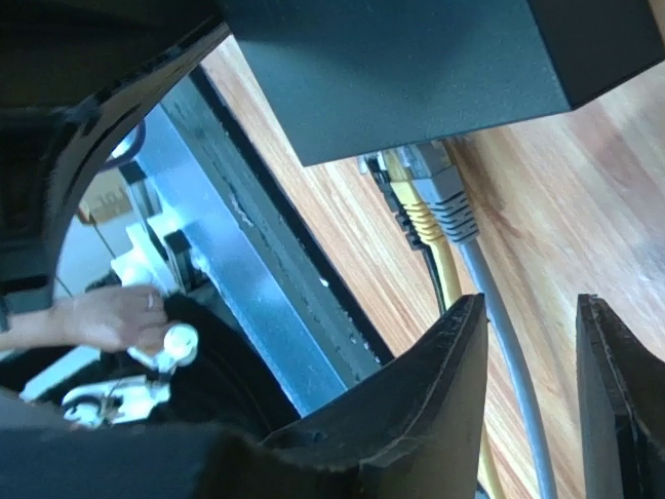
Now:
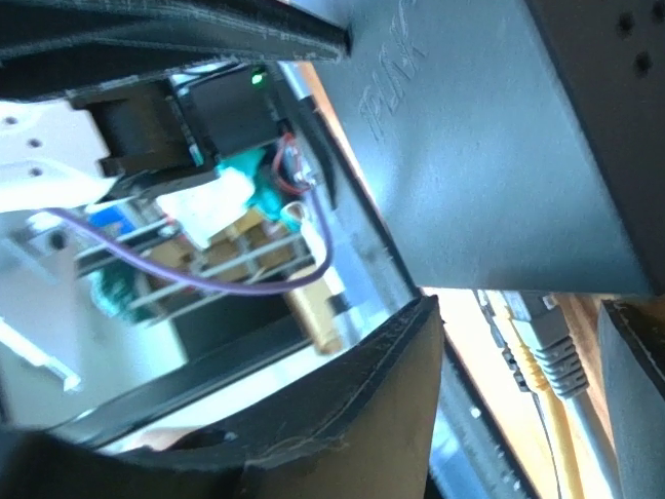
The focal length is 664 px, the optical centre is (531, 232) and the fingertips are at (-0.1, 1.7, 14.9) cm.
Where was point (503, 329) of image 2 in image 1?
[401, 192]
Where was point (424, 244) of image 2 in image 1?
[330, 119]
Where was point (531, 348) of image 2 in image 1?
[429, 203]
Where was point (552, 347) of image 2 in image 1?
[450, 200]
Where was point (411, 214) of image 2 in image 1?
[316, 90]
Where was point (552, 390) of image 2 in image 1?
[446, 240]
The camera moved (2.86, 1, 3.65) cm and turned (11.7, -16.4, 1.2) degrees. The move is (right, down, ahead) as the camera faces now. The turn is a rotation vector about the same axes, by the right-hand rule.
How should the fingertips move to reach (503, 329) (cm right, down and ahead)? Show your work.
Same point in image 1: (401, 192)
Lens distortion: small
With the camera's turn undone = (401, 192) rotated by (-11.7, 16.4, -1.2) degrees = (594, 330)
Parallax in x = 594 - 503 = 91 px
Pixels from centre = 594 - 531 = 63 px
Depth = (focal length * move right - pixels from centre * move ahead) / parallax = (664 * 2.86 - 63 * 3.65) / 91 = (1899.04 - 229.95) / 91 = 1669.09 / 91 = 18.3 cm
Right of the camera = (x - centre x) * depth / focal length = (503 - 531) * 18.3 / 664 = -0.8 cm
Down from the camera = (y - centre y) * depth / focal length = (329 - 232) * 18.3 / 664 = 2.7 cm
From the fingertips = (right, down, depth) - fingertips = (-0.8, 2.7, 18.3) - (-0.1, 1.7, 14.9) = (-0.7, 1.0, 3.4) cm
Is that point where the fingertips would close? no
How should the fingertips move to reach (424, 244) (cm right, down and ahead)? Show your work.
Same point in image 1: (330, 119)
Lens distortion: small
With the camera's turn undone = (330, 119) rotated by (-11.7, 16.4, -1.2) degrees = (527, 260)
Parallax in x = 527 - 424 = 103 px
Pixels from centre = 527 - 531 = -4 px
Depth = (focal length * move right - pixels from centre * move ahead) / parallax = (664 * 2.86 - (-4) * 3.65) / 103 = (1899.04 - (-14.6)) / 103 = 1913.64 / 103 = 18.6 cm
Right of the camera = (x - centre x) * depth / focal length = (424 - 531) * 18.6 / 664 = -3.0 cm
Down from the camera = (y - centre y) * depth / focal length = (244 - 232) * 18.6 / 664 = 0.3 cm
From the fingertips = (right, down, depth) - fingertips = (-3.0, 0.3, 18.6) - (-0.1, 1.7, 14.9) = (-2.9, -1.4, 3.7) cm
Is that point where the fingertips would close? no
